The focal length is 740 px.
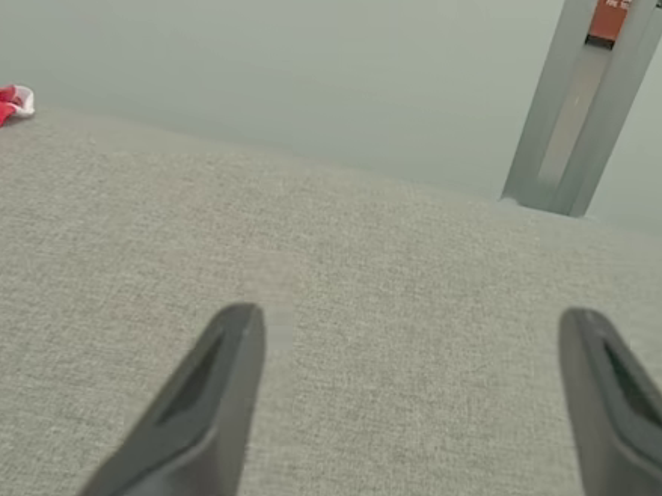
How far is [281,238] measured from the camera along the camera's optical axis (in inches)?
14.45

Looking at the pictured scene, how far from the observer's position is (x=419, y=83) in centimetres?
73.2

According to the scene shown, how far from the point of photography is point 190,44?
28.72 inches

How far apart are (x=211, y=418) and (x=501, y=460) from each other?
0.202 metres

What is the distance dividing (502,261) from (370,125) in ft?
1.292

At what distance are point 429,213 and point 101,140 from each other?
0.639 ft

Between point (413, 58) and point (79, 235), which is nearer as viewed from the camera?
point (79, 235)

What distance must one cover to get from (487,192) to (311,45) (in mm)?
239

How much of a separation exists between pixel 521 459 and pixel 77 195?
0.245 m

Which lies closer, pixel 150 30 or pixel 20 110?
pixel 20 110

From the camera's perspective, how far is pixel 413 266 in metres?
0.366

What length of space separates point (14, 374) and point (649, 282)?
323 mm

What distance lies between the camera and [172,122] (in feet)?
2.521

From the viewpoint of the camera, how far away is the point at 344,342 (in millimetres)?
304

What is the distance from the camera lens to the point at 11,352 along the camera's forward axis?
10.61 inches

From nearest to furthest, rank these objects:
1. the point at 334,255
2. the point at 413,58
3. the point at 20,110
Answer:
the point at 334,255 < the point at 20,110 < the point at 413,58

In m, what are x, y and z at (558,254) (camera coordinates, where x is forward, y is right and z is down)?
(0.411, 0.130, 0.003)

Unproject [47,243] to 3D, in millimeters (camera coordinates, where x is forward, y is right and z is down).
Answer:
(330, -123, -2)

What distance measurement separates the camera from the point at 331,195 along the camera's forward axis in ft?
1.414

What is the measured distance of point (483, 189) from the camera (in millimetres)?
784

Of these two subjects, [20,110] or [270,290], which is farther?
[20,110]

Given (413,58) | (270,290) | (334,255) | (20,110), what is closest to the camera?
(270,290)

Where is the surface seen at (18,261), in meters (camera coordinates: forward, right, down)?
(0.317, -0.130, 0.006)
